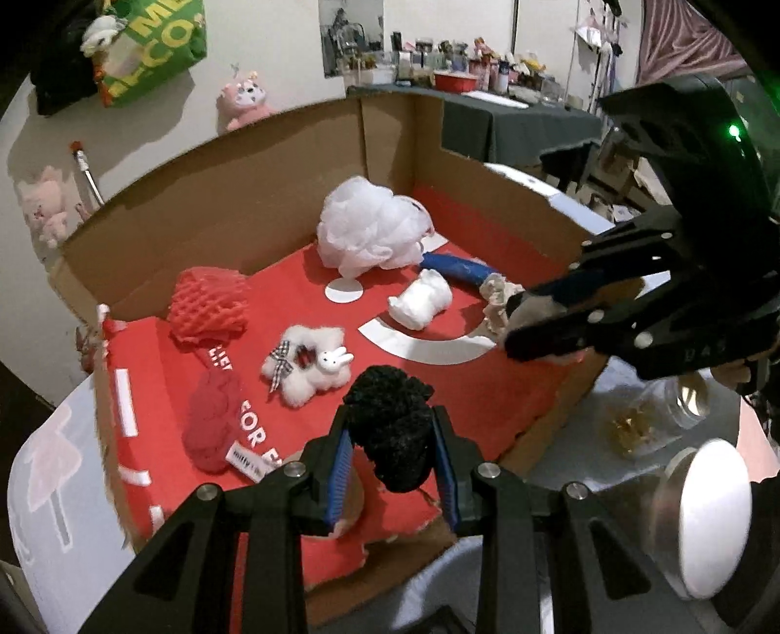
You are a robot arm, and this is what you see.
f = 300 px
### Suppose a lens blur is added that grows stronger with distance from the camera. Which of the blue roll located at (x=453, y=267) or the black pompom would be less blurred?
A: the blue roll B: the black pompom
B

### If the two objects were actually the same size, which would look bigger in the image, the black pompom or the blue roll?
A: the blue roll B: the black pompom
B

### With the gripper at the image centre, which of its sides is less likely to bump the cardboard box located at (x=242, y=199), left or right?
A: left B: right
B

